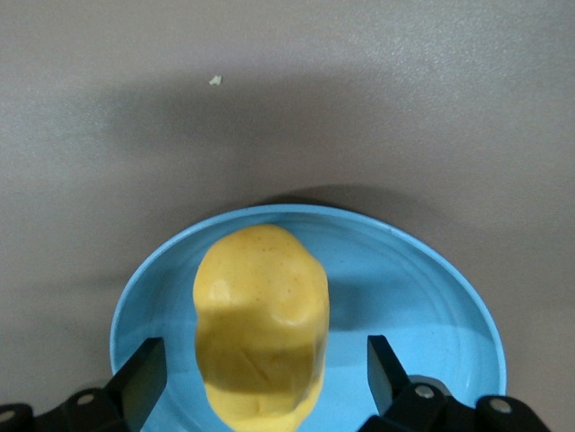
Input: From where the camera stands, is the spot at <107, 407> or the spot at <30, 211> closer? Return JSON.
Output: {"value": "spot at <107, 407>"}
Input: Give me the range from the camera to the spot at <267, 115>. I need it in mm. Roughly is fine. Return JSON.
Output: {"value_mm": 156}
Input: Which is closer to the camera if you compare the spot at <214, 193> and the spot at <305, 269>? Return JSON.
Output: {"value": "spot at <305, 269>"}
Input: How far back from the lens is the spot at <547, 222>? I need it in mm. Roughly is fine. Return JSON.
Output: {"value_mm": 158}
Input: From the spot at <214, 193>, how far is the spot at <30, 211>? I need it in mm. Roughly is fine. Return JSON.
Output: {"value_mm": 106}
